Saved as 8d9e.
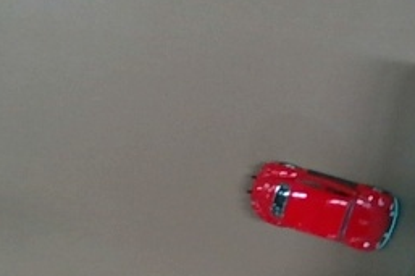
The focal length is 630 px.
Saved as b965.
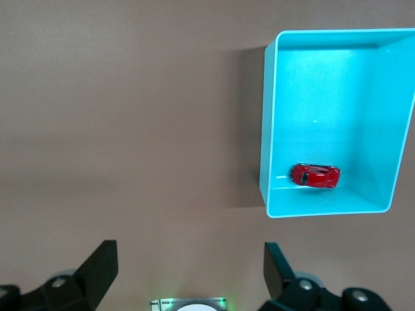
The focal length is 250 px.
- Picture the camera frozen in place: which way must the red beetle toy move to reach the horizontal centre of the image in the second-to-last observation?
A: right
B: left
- B
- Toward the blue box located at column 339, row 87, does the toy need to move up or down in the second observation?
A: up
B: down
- A
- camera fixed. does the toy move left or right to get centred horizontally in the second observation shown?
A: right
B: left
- B
